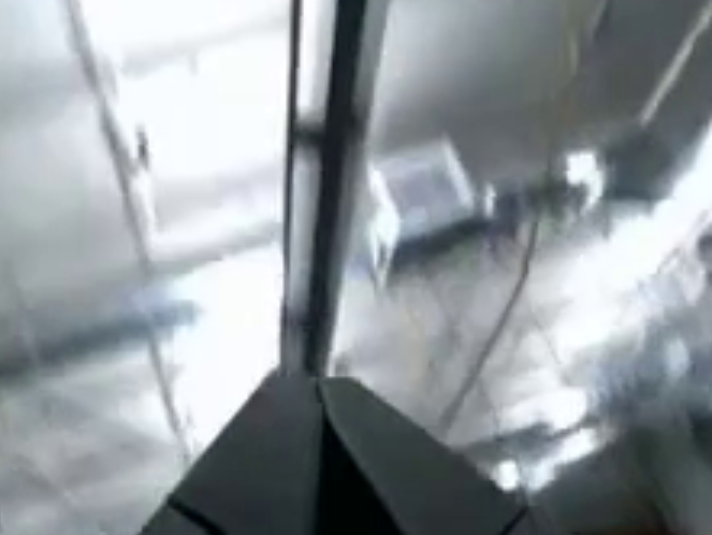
By my estimate, the surface at [707, 381] is 5.96 m from the camera.
The surface at [565, 465] sits 5.87 m from the camera.
In this image, the depth of the surface at [384, 375] is roughly 5.33 m.
In this image, the depth of the surface at [526, 320] is roughly 5.41 m.
The depth gap between the surface at [20, 153] and the farther surface at [565, 214] is 1.66 m.
In the real scene, the surface at [384, 375] and the surface at [565, 214] are separated by 1.27 m, point to point.
